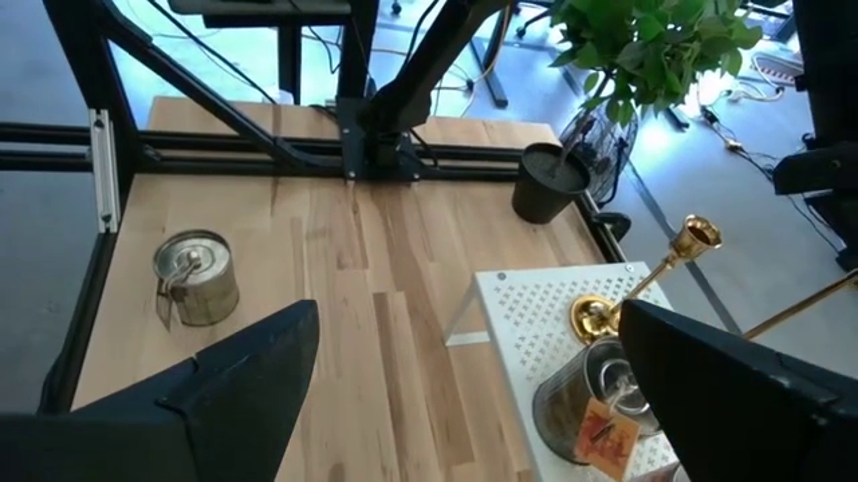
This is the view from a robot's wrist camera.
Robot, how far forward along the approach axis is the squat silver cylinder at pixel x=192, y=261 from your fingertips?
That'd be 33.1 cm.

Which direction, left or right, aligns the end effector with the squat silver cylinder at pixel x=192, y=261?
Left, that's it.

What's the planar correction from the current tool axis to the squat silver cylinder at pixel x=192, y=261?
It's 27.5 cm to the left and 12.7 cm down in the gripper's frame.

